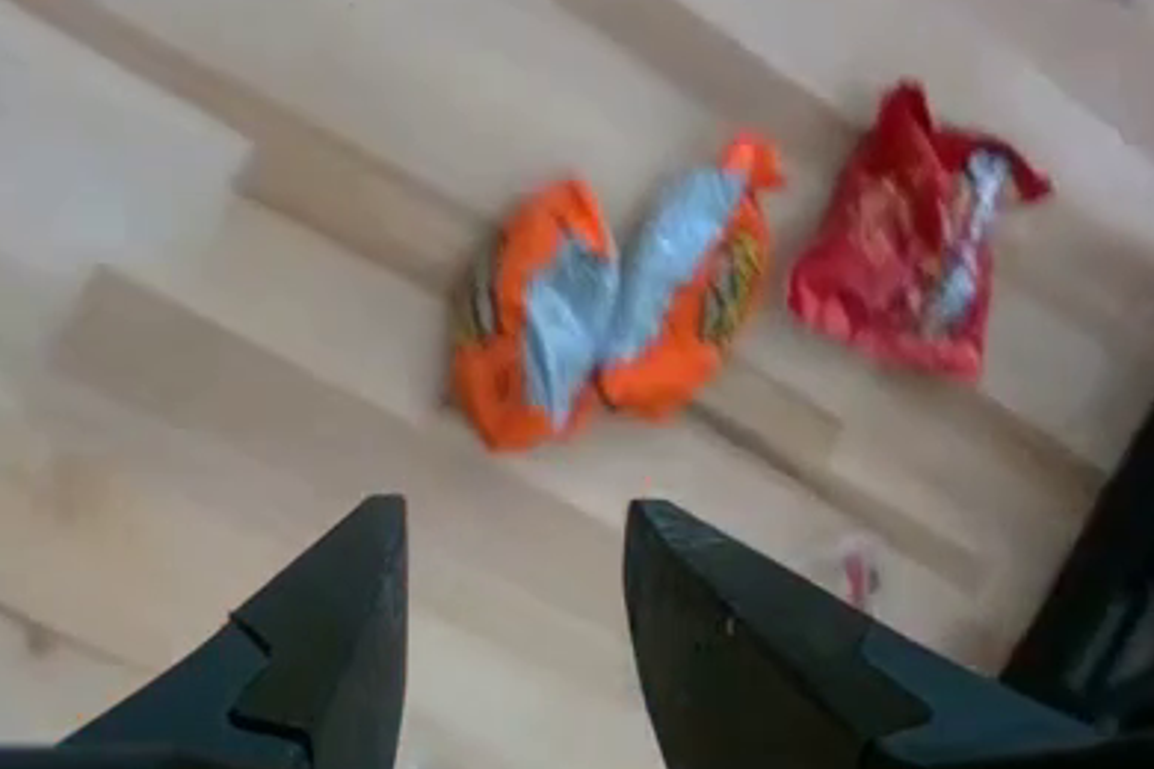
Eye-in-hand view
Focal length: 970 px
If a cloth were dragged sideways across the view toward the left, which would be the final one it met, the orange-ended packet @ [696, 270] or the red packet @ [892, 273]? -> The orange-ended packet
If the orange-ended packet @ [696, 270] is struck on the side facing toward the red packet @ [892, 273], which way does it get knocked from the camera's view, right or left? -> Left
